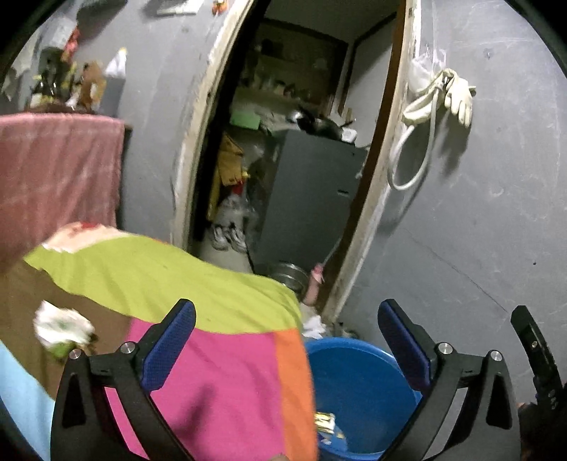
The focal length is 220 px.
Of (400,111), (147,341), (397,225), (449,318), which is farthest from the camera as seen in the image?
(397,225)

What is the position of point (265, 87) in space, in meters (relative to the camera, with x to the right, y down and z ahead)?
(-0.174, -1.348, 1.587)

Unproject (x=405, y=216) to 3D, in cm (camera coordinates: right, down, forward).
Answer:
(48.7, -9.3, 78.3)

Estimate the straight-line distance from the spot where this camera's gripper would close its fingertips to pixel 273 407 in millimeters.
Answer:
114

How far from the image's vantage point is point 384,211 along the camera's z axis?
0.812 metres

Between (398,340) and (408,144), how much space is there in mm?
867

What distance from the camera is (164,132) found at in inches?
22.26

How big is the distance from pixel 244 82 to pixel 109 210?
1.651m

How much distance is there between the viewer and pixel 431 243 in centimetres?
63.1

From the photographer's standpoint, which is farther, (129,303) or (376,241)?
(376,241)

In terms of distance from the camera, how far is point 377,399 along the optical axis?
34.5cm

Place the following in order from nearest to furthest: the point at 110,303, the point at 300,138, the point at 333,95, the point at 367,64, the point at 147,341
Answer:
the point at 147,341 < the point at 110,303 < the point at 300,138 < the point at 367,64 < the point at 333,95

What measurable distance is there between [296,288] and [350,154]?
0.771 m

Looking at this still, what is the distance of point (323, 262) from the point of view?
1.291 m

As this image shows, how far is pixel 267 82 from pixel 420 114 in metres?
1.534

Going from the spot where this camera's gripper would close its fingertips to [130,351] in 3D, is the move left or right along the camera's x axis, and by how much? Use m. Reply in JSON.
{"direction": "left", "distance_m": 0.058}

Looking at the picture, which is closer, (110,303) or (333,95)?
(110,303)

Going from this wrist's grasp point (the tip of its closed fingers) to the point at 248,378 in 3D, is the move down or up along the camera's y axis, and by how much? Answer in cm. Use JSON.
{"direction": "down", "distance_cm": 9.6}

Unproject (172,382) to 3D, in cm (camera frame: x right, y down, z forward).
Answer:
(-10.3, 13.0, 14.6)

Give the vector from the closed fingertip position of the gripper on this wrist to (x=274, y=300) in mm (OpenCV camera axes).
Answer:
(-13, 46, 149)

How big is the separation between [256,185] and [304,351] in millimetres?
1395

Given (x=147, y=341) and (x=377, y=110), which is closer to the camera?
(x=147, y=341)

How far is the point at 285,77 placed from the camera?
1581mm

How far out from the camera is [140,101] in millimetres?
495

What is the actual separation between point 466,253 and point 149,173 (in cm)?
103.8

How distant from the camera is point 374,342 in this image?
803mm

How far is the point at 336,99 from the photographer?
1.629 meters
